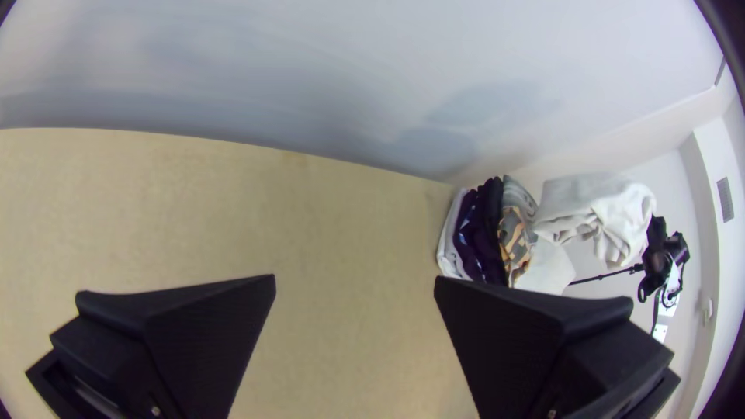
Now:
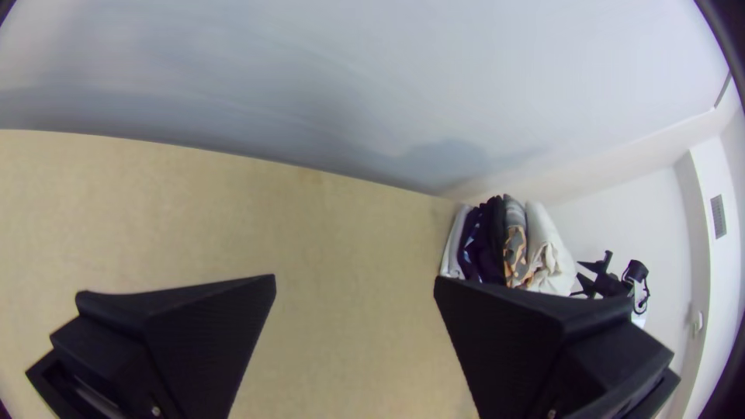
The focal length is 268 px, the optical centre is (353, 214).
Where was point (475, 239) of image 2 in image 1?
[470, 221]
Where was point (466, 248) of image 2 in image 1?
[461, 230]
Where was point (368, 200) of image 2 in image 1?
[357, 183]
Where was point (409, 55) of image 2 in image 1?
[389, 37]
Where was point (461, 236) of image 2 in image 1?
[457, 218]
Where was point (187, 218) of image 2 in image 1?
[176, 202]
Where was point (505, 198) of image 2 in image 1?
[504, 179]
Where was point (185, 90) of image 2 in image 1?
[177, 86]
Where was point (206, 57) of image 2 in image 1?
[193, 53]
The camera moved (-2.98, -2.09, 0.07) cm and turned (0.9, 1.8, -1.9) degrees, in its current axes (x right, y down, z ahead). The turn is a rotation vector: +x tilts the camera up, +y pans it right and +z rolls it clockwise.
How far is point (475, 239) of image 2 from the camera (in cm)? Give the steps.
In image 1: (470, 221)
Lens distortion: too large to triangulate
Estimated depth ≈ 49.7 cm
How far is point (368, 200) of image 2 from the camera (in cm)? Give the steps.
In image 1: (357, 183)
Lens distortion: small
With the camera's turn undone = (357, 183) rotated by (-0.9, -1.8, 1.9) degrees = (350, 187)
Parallax in x = 350 - 368 = -18 px
Pixels from centre = 350 - 353 = -3 px
Depth = (focal length * move right - pixels from centre * move ahead) / parallax = (268 * (-2.98) - (-3) * 0.07) / (-18) = (-798.64 - (-0.21)) / (-18) = -798.43 / (-18) = 44.4 cm
